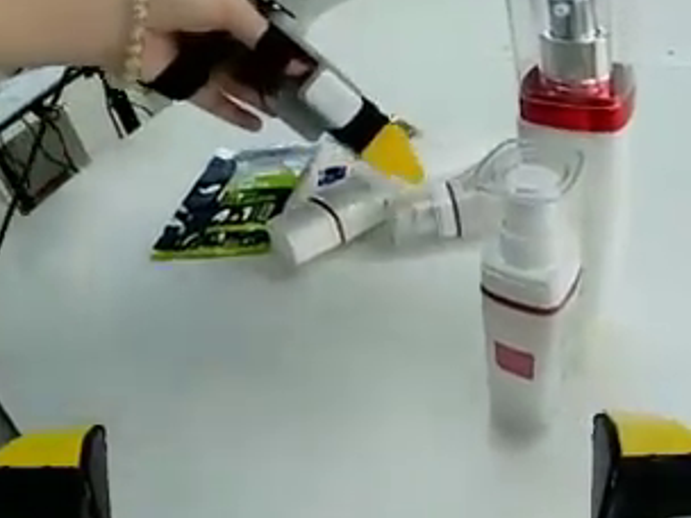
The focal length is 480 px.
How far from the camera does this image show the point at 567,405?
191 mm

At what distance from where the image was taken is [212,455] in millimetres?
220

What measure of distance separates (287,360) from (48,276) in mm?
290

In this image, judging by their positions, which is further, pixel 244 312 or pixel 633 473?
pixel 244 312

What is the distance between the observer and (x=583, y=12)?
11.6cm

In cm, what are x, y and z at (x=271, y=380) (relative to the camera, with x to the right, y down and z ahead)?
(-3.9, 6.5, 24.9)

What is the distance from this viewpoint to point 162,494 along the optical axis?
0.207 metres

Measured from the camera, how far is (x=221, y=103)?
276 mm

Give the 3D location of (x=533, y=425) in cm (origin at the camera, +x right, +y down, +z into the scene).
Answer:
(7.9, 7.2, 18.5)

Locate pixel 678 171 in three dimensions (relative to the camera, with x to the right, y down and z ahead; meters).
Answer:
(0.237, -0.057, 0.278)

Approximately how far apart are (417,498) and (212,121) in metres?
0.524

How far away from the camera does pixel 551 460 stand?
0.174 m

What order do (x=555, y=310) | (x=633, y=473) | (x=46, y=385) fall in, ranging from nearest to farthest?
(x=633, y=473), (x=555, y=310), (x=46, y=385)

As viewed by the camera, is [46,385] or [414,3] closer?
[46,385]

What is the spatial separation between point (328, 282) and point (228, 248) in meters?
0.097

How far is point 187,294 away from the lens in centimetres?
32.3

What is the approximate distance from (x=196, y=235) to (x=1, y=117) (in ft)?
1.464

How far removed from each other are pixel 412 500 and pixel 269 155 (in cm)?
34.7

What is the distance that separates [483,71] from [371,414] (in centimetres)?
40.7

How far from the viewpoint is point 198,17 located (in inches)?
8.17

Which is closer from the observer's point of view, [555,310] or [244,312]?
[555,310]

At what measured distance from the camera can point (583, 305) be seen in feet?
0.581

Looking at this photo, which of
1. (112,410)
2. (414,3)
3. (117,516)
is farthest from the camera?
(414,3)
